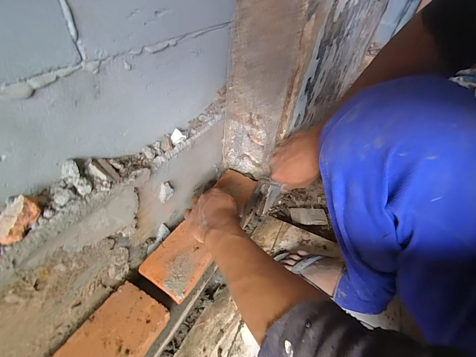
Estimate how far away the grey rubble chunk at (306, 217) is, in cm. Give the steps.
Edge pixels: (290, 216), (326, 216)
Actual size ~ 10.7 cm
Size in the image = 326 - 290 = 36 px
Focal length ~ 240 px
Depth = focal length * actual size / size in the image = 240 * 10.7 / 36 = 71.3 cm
